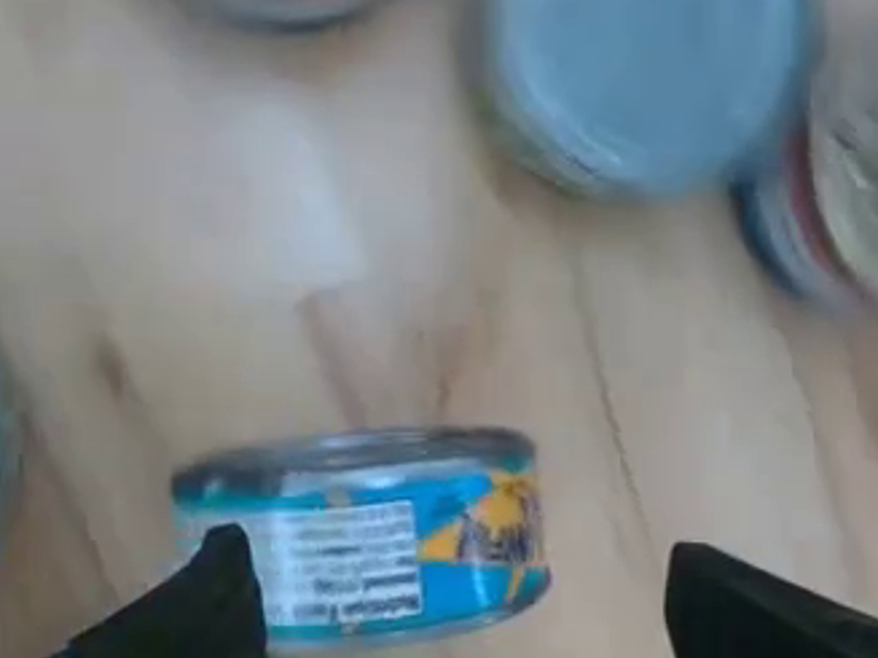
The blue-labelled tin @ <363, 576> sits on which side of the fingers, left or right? Left.
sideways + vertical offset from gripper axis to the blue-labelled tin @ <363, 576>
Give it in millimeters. Left: 17mm, down: 24mm.
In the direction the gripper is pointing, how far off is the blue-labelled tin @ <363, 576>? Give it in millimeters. ~41mm.
